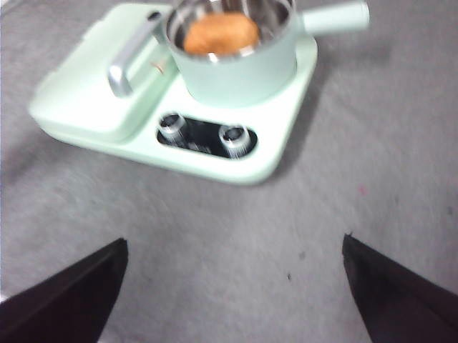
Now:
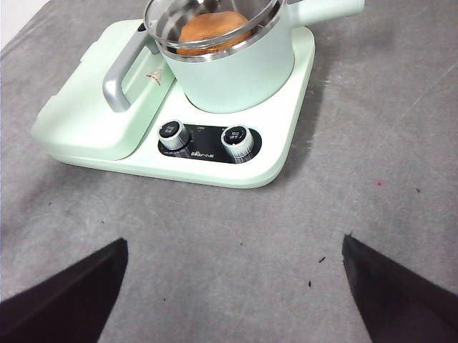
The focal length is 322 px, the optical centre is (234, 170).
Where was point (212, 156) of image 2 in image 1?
[208, 150]
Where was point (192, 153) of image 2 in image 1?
[189, 146]
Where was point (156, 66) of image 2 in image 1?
[161, 55]
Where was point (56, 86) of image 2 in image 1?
[53, 60]
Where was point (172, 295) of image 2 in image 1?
[158, 278]
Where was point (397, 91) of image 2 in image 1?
[387, 106]
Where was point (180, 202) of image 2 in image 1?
[172, 190]
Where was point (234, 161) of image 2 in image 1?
[230, 158]
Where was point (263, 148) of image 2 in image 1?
[259, 148]
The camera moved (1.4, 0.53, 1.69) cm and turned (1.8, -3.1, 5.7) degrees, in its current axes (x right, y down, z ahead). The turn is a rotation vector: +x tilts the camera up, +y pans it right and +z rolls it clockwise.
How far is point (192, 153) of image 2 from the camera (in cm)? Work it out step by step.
Match in image 1: (189, 146)
Lens distortion: small
With the camera's turn undone = (189, 146) rotated by (-1.8, 3.1, -5.7) degrees = (205, 160)
Shift in x = 205 - 192 = 13 px
Pixels from centre = 205 - 234 = -29 px
Depth = (focal length * move right - pixels from centre * move ahead) / shift = (322 * 1.4 - (-29) * 1.69) / 13 = (450.8 - (-49.01)) / 13 = 499.81 / 13 = 38.4 cm
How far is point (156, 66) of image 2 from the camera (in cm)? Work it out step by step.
Match in image 1: (161, 55)
Lens distortion: small
With the camera's turn undone = (161, 55) rotated by (-1.8, 3.1, -5.7) degrees = (169, 74)
Shift in x = 169 - 156 = 13 px
Pixels from centre = 169 - 234 = -65 px
Depth = (focal length * move right - pixels from centre * move ahead) / shift = (322 * 1.4 - (-65) * 1.69) / 13 = (450.8 - (-109.85)) / 13 = 560.65 / 13 = 43.1 cm
